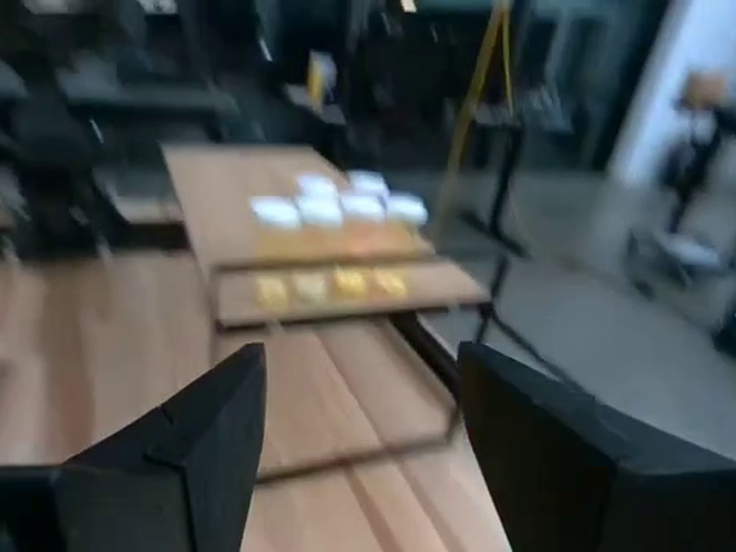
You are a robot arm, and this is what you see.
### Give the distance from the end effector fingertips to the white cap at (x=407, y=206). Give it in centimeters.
23 cm

